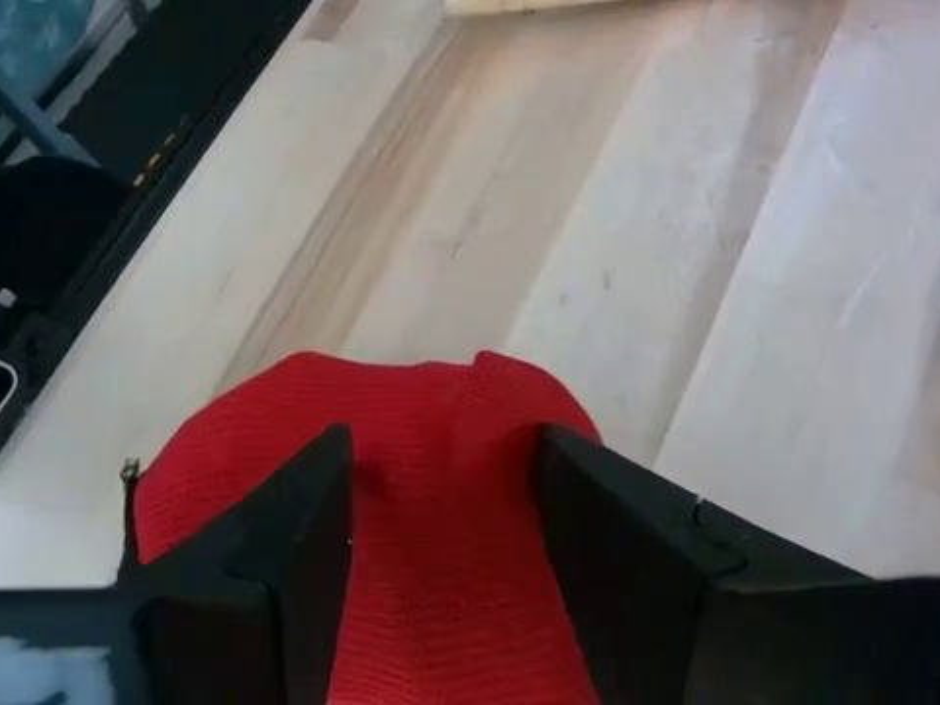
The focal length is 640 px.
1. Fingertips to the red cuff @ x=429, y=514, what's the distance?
Something like 1.1 centimetres.
